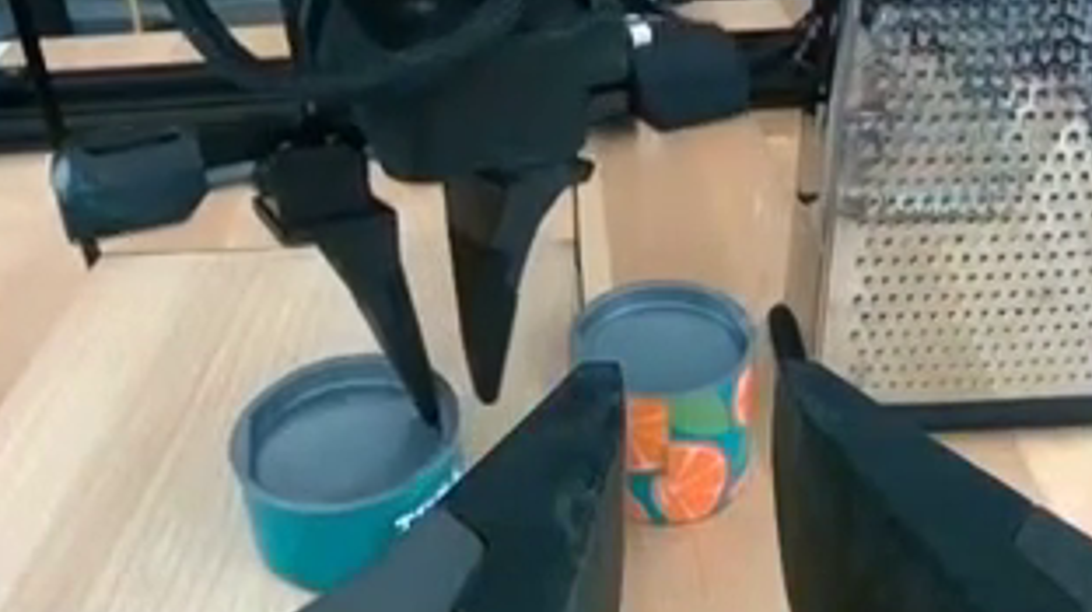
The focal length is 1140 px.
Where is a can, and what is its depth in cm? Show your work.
Position in the image: (666, 330)
Endpoints: (663, 285), (663, 522)
Span in the image = 522 - 285 = 237 px
True span: about 8.3 cm
Depth = focal length * true span / span in the image = 1140 * 8.3 / 237 = 39.9 cm
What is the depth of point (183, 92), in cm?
67.4
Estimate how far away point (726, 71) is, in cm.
32.2
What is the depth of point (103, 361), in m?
0.405
